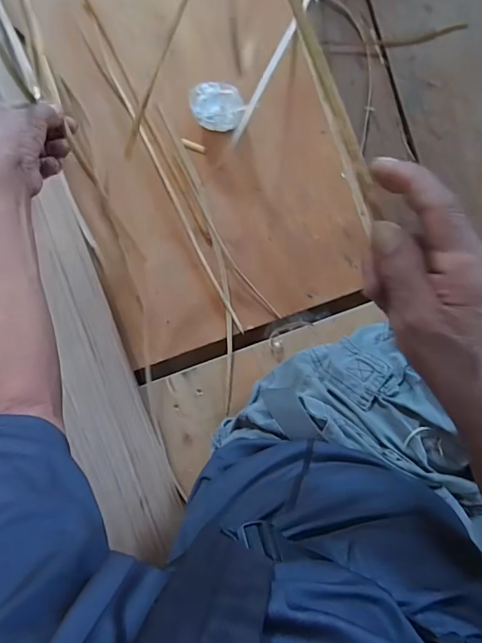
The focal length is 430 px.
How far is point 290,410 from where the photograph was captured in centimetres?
44.6

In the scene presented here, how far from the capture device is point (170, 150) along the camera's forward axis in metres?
0.55

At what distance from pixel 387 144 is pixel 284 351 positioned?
515mm

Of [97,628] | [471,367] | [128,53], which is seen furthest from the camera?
[128,53]

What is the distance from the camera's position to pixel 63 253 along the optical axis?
1.718 ft

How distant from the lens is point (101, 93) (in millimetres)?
543

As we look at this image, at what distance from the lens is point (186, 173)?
548 mm

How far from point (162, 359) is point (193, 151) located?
0.890ft

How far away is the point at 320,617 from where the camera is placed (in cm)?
21.5

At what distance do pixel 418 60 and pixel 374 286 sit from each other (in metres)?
0.79

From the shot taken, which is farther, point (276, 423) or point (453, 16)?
point (453, 16)

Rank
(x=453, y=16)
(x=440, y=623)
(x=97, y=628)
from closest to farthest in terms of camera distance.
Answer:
(x=97, y=628), (x=440, y=623), (x=453, y=16)

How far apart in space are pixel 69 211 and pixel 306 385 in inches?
14.45

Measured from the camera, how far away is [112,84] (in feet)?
1.77

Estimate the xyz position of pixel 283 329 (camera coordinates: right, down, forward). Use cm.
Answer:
(5.7, 1.1, 57.4)

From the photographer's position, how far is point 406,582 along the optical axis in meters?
0.29

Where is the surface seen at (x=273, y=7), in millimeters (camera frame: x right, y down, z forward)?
(38, -376, 514)

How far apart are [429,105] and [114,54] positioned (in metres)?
0.59

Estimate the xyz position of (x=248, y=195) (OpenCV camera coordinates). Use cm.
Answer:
(1.0, -16.1, 55.0)

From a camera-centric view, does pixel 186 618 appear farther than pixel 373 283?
No

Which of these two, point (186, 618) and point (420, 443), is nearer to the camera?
point (186, 618)

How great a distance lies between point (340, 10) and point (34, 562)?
37.73 inches

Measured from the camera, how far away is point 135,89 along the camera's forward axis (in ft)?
1.77
